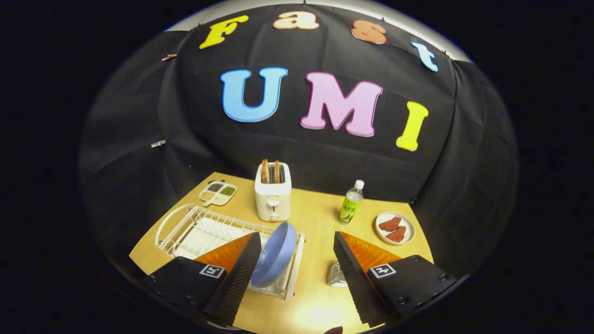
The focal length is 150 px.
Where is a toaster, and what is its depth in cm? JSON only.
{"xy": [273, 191], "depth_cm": 45.3}
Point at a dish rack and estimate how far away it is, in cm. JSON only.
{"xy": [207, 228], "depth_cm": 41.5}
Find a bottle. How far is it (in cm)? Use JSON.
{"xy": [353, 197], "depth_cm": 47.9}
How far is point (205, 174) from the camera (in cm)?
82.4
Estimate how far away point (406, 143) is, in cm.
65.1
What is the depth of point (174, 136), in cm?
64.1
